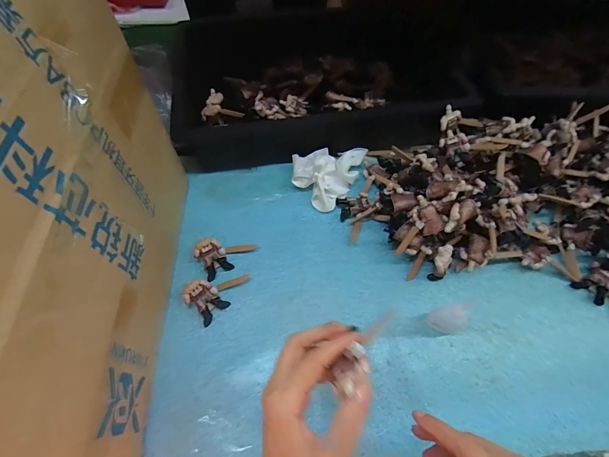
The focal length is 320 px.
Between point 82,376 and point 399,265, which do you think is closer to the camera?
point 82,376

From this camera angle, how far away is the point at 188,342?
381 millimetres

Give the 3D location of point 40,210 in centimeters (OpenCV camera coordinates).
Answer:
(-16.3, -1.1, 19.7)

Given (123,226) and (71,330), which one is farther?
(123,226)

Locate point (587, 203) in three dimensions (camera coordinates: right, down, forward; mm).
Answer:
(384, -34, 433)

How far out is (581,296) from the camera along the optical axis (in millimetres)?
416

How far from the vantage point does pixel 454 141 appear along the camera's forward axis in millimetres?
436

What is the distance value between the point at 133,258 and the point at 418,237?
32.2cm

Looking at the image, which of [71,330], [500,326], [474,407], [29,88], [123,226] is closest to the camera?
[29,88]

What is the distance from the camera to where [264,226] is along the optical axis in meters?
0.460

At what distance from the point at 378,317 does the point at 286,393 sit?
20.9 cm

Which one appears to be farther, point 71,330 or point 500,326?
point 500,326

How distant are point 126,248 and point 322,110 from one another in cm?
40.3

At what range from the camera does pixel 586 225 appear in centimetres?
43.0

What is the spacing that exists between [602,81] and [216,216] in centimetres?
68.5

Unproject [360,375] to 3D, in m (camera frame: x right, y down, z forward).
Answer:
(0.039, 0.101, 0.218)

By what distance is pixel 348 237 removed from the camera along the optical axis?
0.450 m

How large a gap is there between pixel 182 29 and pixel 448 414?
0.689 meters

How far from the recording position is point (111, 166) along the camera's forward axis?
27.3 centimetres

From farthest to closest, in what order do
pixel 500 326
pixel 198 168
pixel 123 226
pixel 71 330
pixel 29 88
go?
pixel 198 168 → pixel 500 326 → pixel 123 226 → pixel 71 330 → pixel 29 88

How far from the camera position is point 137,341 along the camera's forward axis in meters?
0.321

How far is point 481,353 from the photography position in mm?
377

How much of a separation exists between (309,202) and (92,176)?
0.945 ft
